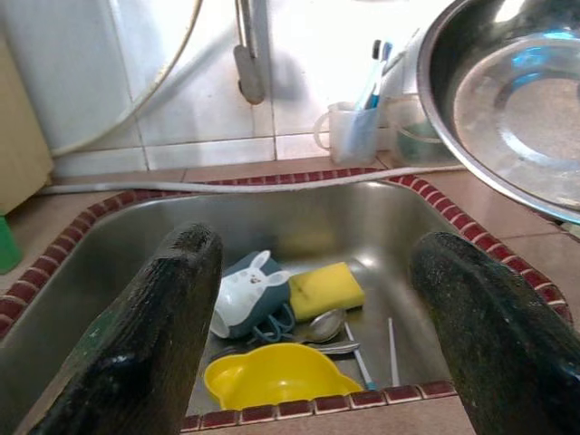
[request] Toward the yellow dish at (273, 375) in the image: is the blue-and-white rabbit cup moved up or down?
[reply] down
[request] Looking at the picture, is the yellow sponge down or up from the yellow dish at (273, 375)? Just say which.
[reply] up
